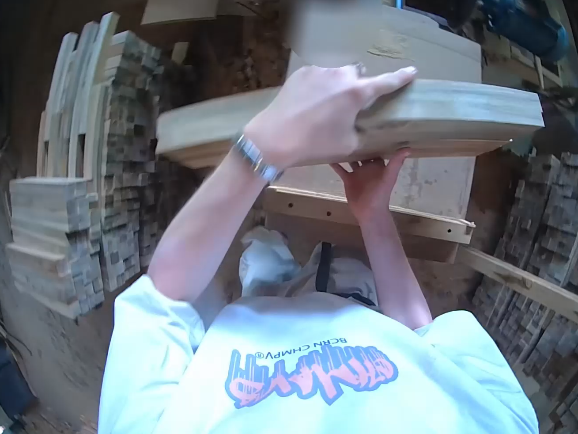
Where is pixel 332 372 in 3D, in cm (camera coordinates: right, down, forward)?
(4.3, 16.1, 24.7)

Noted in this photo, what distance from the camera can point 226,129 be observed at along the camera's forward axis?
264 millimetres

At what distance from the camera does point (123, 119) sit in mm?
786

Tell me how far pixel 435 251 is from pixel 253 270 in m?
0.477

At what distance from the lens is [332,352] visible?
0.284 metres

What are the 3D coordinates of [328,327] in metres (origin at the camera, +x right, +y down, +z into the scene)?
(0.052, 0.151, 0.346)

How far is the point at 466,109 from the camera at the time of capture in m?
0.224

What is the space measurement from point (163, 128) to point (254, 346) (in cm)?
28.9

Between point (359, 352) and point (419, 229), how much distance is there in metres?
0.333

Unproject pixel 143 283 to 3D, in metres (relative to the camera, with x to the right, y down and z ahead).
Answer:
(-0.155, 0.070, 0.252)

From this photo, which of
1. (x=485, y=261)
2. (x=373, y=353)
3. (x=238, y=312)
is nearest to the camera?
(x=373, y=353)

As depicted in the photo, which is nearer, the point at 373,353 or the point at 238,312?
the point at 373,353

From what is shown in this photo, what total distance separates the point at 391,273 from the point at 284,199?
0.815ft

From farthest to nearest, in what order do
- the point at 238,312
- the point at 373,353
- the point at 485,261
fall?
the point at 485,261 > the point at 238,312 > the point at 373,353

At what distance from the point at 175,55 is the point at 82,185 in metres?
0.864

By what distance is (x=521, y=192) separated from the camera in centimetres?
97.5

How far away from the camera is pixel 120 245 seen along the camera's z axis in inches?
34.67

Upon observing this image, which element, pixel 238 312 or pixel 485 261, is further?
pixel 485 261

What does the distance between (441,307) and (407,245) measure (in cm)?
110.0

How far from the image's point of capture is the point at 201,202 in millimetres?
234

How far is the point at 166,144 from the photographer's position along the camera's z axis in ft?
0.901

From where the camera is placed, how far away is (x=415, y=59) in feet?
1.560
